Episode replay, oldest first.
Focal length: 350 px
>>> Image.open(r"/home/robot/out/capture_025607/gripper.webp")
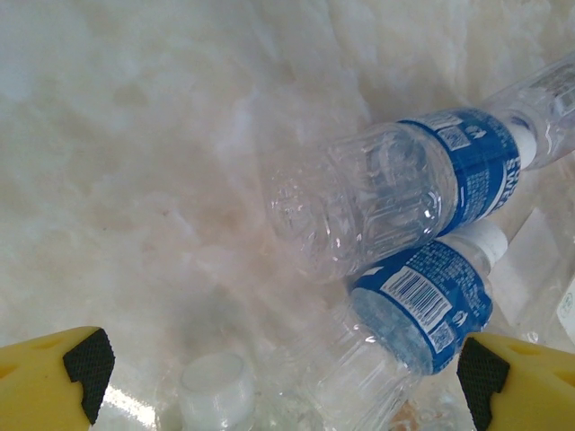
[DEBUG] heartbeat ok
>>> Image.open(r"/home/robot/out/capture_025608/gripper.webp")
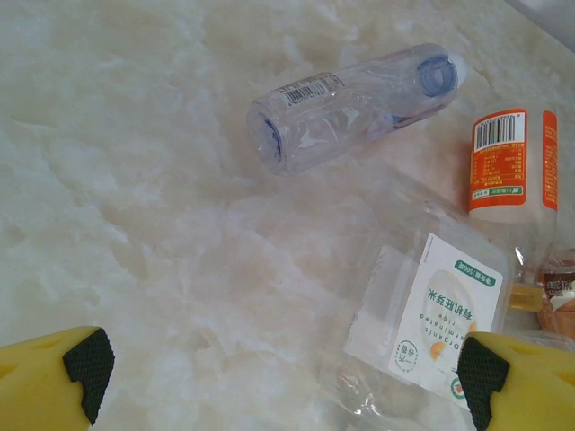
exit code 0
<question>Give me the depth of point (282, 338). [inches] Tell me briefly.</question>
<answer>Somewhere near 9.0 inches.</answer>
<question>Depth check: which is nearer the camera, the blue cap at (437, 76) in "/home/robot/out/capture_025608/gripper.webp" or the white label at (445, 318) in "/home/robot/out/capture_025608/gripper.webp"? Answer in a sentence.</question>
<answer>It looks like the white label is nearer.</answer>
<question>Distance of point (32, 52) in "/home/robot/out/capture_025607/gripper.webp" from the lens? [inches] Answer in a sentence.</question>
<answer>It's roughly 5.5 inches from the lens.</answer>
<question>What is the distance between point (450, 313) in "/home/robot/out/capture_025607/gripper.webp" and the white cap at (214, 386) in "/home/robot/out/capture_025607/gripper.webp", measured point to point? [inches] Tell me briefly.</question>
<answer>Looks like 4.5 inches.</answer>
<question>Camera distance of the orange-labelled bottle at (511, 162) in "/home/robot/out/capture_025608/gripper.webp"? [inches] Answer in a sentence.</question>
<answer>The camera is 10.1 inches from the orange-labelled bottle at (511, 162) in "/home/robot/out/capture_025608/gripper.webp".</answer>
